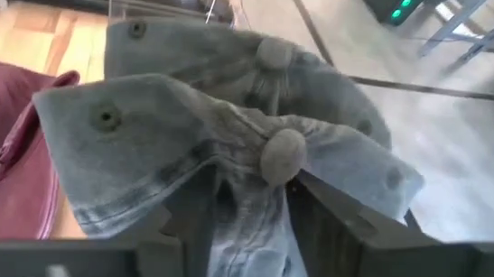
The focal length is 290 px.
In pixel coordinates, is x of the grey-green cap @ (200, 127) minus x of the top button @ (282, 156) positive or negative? negative
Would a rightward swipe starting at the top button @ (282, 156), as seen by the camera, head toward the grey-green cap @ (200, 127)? no
